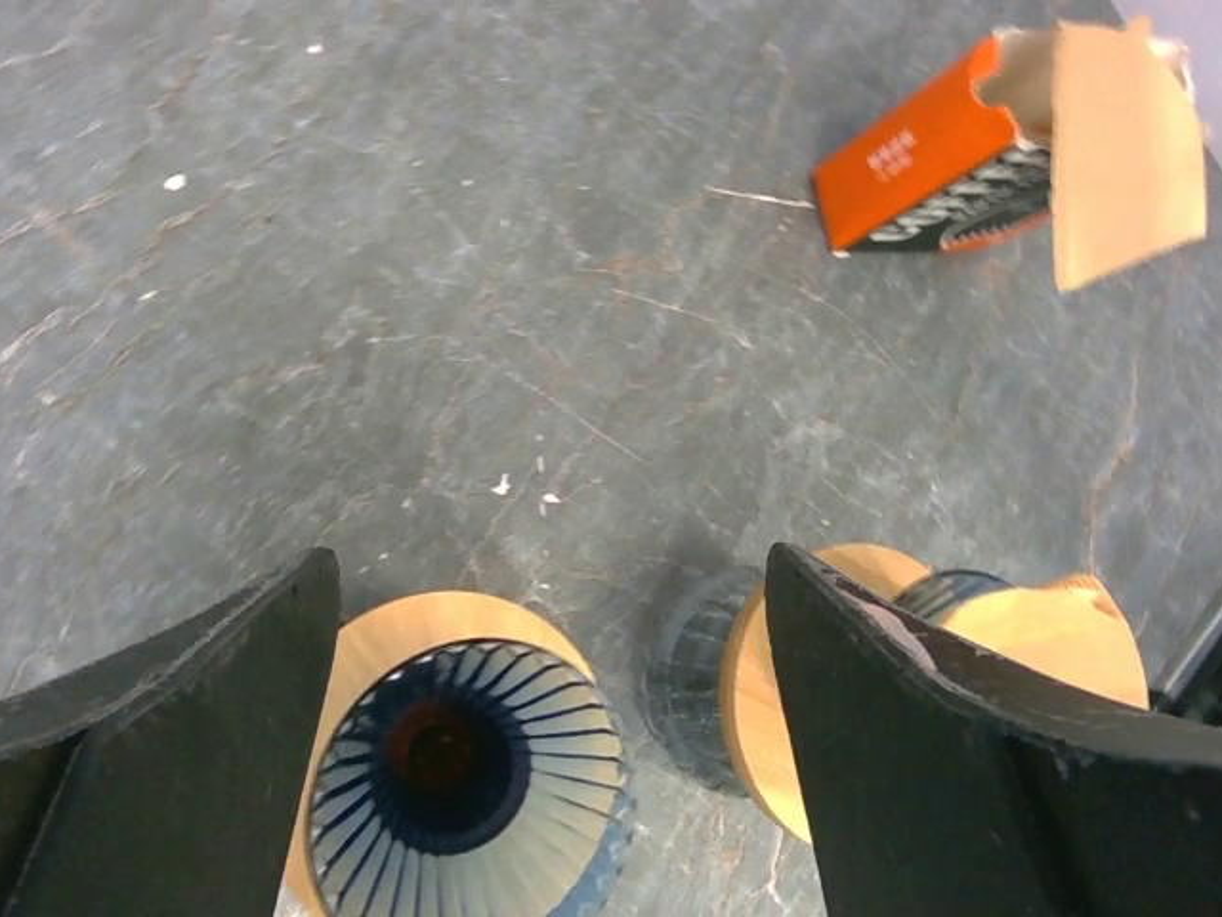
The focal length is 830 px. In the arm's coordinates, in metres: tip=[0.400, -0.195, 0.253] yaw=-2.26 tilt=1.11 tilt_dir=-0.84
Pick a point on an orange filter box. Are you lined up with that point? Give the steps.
Orange filter box: pixel (1049, 128)
Spot straight below the gripper: (429, 598)
Offset right in the image: about 0.263 m
Offset up in the image: about 0.206 m
Image right, in the arm's axes = (cos(yaw), sin(yaw)) = (cos(-2.26), sin(-2.26)) = (-0.636, -0.772)
Image up, in the arm's axes = (-sin(yaw), cos(yaw)) = (0.772, -0.636)
Move = offset right * image right + offset up * image up = 0.263 * (-0.636, -0.772) + 0.206 * (0.772, -0.636) = (-0.008, -0.334) m
Goal = tip + move = (0.400, -0.195) + (-0.008, -0.334) = (0.392, -0.529) m
Distance to move = sqrt((-0.008)^2 + (-0.334)^2) = 0.334 m
Lined up (within 0.02 m)? 0.334 >= 0.02, so no
